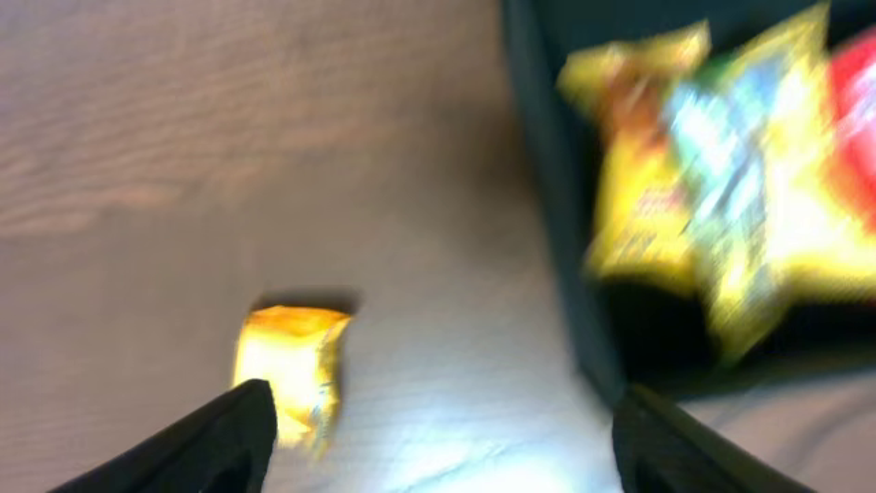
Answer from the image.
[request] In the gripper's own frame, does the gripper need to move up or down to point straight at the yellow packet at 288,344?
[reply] Down
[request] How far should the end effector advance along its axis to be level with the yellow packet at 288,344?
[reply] 111 millimeters
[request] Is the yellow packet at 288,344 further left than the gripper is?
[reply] Yes
